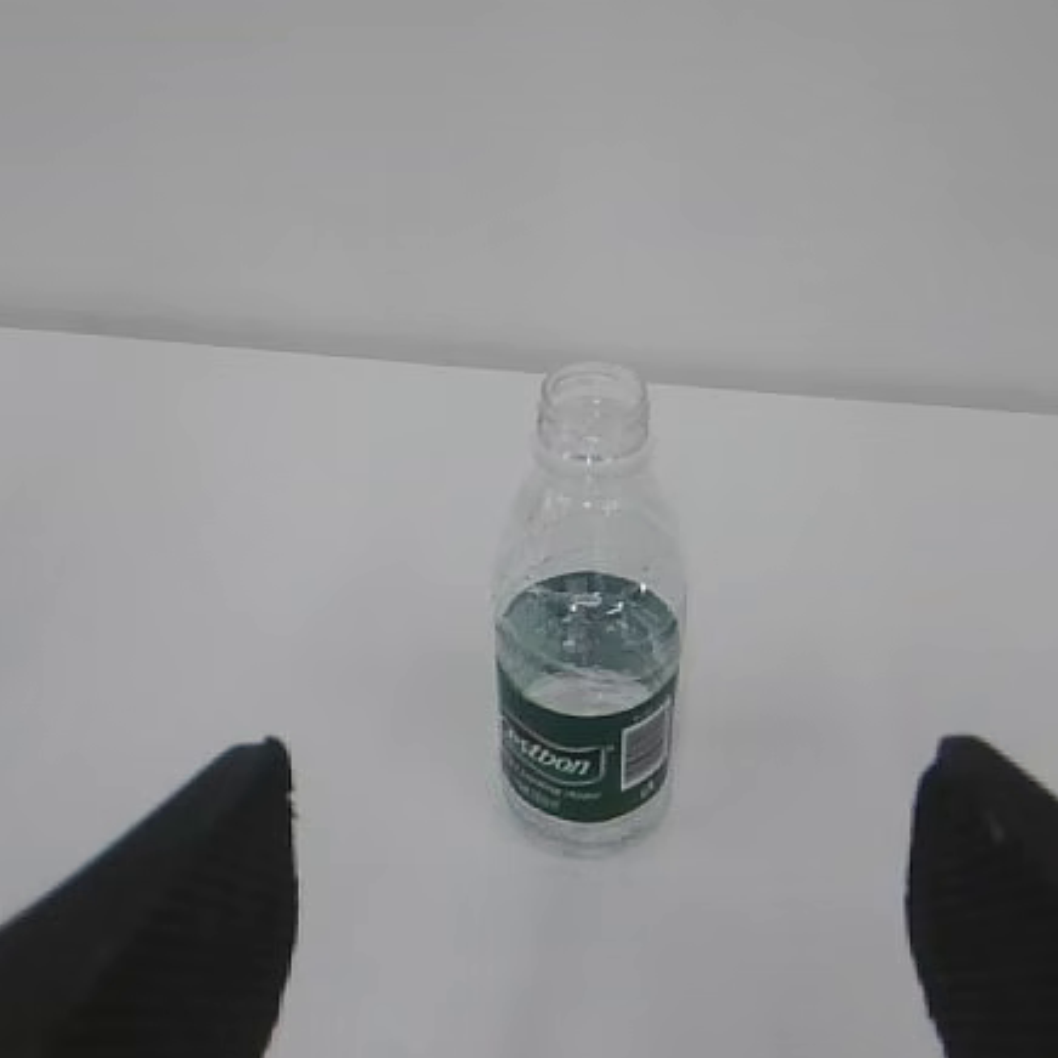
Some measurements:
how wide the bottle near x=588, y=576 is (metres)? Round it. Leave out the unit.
0.05
